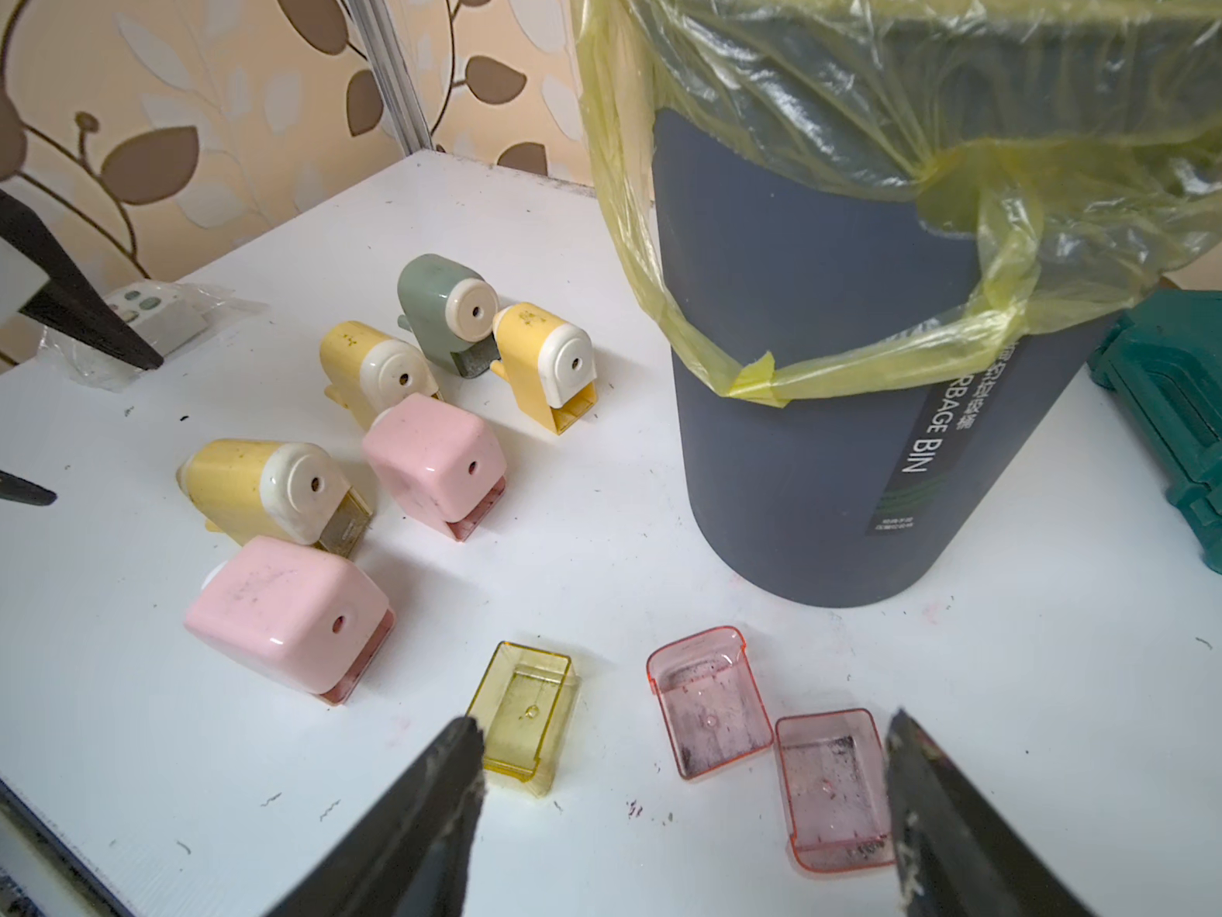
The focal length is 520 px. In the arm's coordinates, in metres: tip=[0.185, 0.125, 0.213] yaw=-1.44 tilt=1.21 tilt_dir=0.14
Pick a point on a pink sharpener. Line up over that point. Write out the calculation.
Pink sharpener: pixel (290, 609)
Spot straight below the gripper: (699, 888)
Offset right in the image ≈ -0.198 m
Offset up in the image ≈ 0.094 m
Image right, in the arm's axes = (cos(yaw), sin(yaw)) = (cos(-1.44), sin(-1.44)) = (0.130, -0.991)
Image up, in the arm's axes = (-sin(yaw), cos(yaw)) = (0.991, 0.130)
Move = offset right × image right + offset up × image up = -0.198 × (0.130, -0.991) + 0.094 × (0.991, 0.130) = (0.067, 0.208) m
New position = tip + move = (0.185, 0.125) + (0.067, 0.208) = (0.252, 0.333) m
Length of the move = √(0.067² + 0.208²) = 0.219 m
Lined up to begin with (within 0.02 m)? 0.219 ≥ 0.02, so no
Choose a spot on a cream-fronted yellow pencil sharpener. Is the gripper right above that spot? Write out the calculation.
Cream-fronted yellow pencil sharpener: pixel (264, 489)
Spot straight below the gripper: (699, 888)
Offset right in the image ≈ -0.244 m
Offset up in the image ≈ 0.158 m
Image right, in the arm's axes = (cos(yaw), sin(yaw)) = (cos(-1.44), sin(-1.44)) = (0.130, -0.991)
Image up, in the arm's axes = (-sin(yaw), cos(yaw)) = (0.991, 0.130)
Move = offset right × image right + offset up × image up = -0.244 × (0.130, -0.991) + 0.158 × (0.991, 0.130) = (0.125, 0.262) m
New position = tip + move = (0.185, 0.125) + (0.125, 0.262) = (0.310, 0.387) m
Length of the move = √(0.125² + 0.262²) = 0.290 m
Lined up (within 0.02 m)? 0.290 ≥ 0.02, so no
